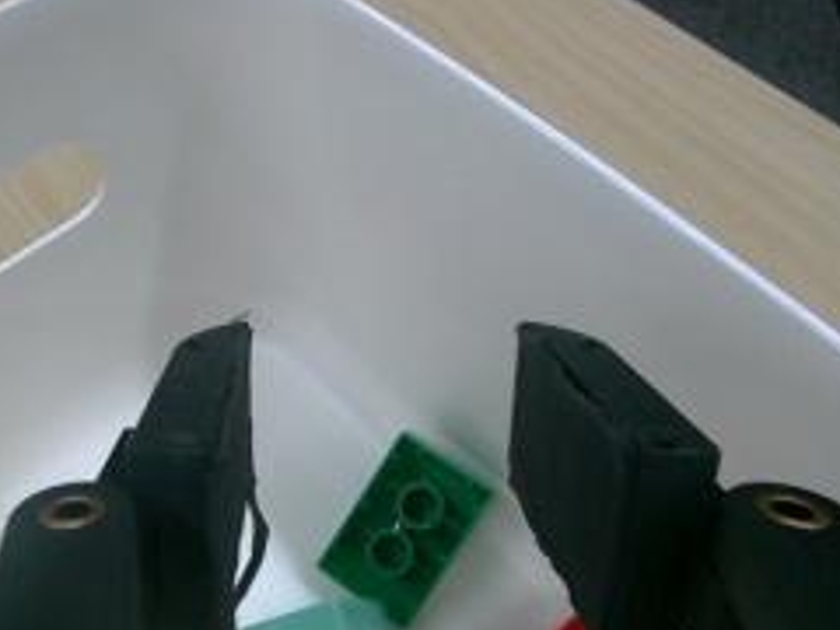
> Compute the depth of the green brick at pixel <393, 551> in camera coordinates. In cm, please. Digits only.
21.6
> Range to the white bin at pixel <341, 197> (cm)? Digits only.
19.2
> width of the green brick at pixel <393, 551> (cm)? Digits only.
3.0
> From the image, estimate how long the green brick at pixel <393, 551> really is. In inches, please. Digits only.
1.8
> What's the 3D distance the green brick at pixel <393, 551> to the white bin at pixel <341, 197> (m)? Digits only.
0.100
